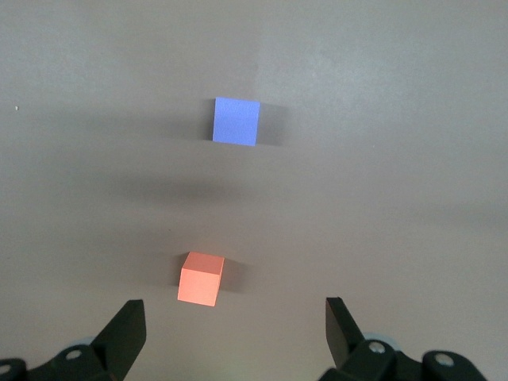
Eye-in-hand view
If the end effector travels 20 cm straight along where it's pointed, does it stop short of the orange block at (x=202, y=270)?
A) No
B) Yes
B)
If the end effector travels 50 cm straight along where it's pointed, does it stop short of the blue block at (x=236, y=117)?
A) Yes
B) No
B)
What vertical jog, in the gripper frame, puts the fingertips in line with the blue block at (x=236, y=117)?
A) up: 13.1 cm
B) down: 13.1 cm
A)
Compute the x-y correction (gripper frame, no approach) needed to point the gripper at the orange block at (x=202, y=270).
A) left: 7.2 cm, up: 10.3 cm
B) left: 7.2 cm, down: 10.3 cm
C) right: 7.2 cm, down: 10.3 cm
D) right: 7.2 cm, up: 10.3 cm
B)
